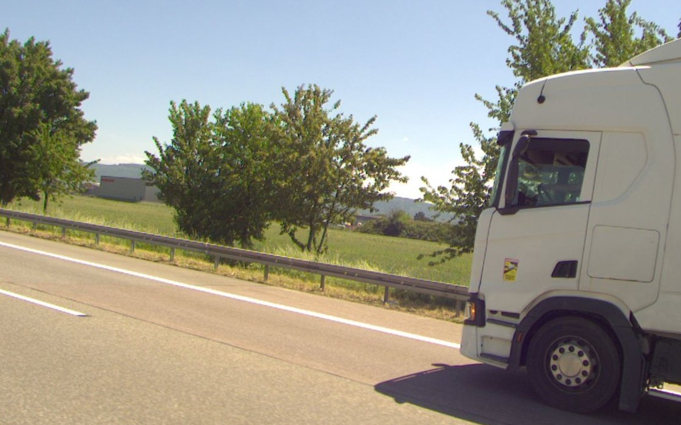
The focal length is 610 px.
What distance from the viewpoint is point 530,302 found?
6501 mm

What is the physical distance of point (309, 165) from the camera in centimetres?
2149

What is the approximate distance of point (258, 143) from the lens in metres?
24.8

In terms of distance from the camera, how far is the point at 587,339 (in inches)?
236

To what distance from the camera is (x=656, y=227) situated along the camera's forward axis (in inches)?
229

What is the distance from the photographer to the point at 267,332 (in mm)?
8966

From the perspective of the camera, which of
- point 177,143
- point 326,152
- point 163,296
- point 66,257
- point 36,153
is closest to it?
point 163,296

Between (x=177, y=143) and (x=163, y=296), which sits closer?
(x=163, y=296)

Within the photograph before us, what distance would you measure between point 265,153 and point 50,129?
51.1ft

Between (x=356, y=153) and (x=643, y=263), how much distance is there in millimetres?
18457

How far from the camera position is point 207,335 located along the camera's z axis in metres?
8.14

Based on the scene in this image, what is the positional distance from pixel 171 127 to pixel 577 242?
23034mm

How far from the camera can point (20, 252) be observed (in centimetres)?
1675

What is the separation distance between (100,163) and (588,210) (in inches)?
1323

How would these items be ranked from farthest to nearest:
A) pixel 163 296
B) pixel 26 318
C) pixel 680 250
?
pixel 163 296
pixel 26 318
pixel 680 250

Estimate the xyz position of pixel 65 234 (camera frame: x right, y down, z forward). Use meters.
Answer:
(-10.05, 0.83, 23.42)

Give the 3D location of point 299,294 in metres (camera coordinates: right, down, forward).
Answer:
(-0.98, 1.93, 14.86)

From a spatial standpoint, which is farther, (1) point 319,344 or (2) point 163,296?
(2) point 163,296

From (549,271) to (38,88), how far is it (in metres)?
36.4

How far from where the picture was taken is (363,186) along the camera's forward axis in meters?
24.2

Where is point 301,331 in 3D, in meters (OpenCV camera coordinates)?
(-0.58, 1.76, 9.32)

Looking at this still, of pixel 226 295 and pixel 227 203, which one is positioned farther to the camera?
pixel 227 203

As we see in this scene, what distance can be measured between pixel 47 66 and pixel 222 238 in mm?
19656
